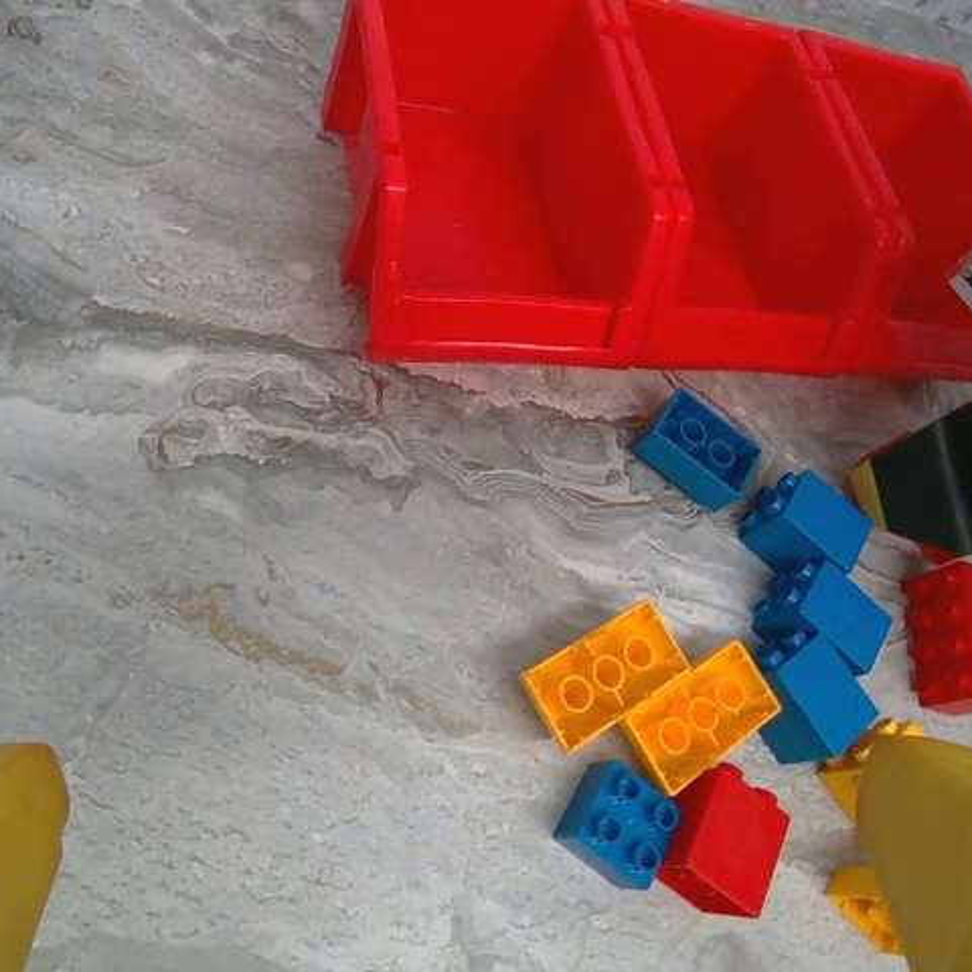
Question: Along the camera's left-right direction, which way would the blue lego seen at x=827, y=713 have to move to get closer to the studs-up blue brick seen at x=620, y=825: right or left?
(A) left (B) right
Answer: A

Question: If the blue lego seen at x=827, y=713 drifted to the left in the image and the studs-up blue brick seen at x=620, y=825 didn't move, would the two get closer horizontally?
(A) yes (B) no
Answer: A

